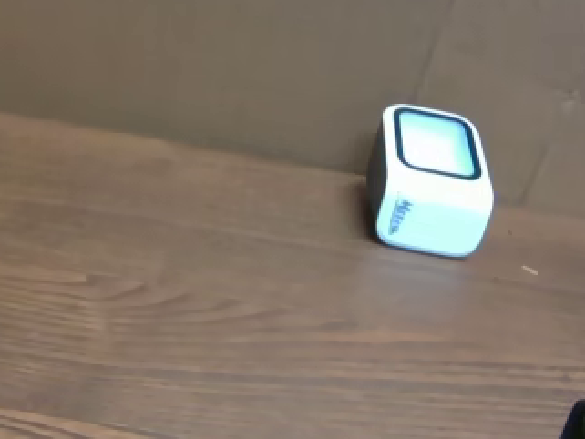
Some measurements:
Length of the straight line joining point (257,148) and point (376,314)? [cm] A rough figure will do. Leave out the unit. 26
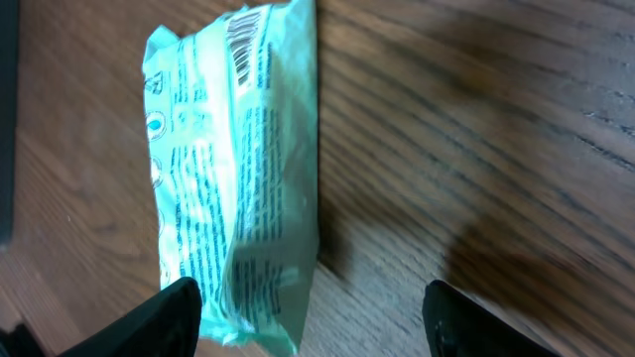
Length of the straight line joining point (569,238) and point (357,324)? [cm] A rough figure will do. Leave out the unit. 8
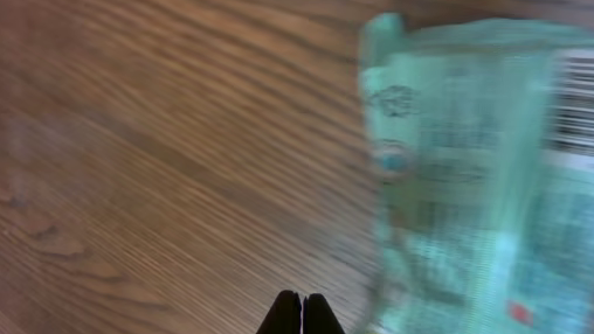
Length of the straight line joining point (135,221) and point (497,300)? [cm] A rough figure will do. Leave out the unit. 18
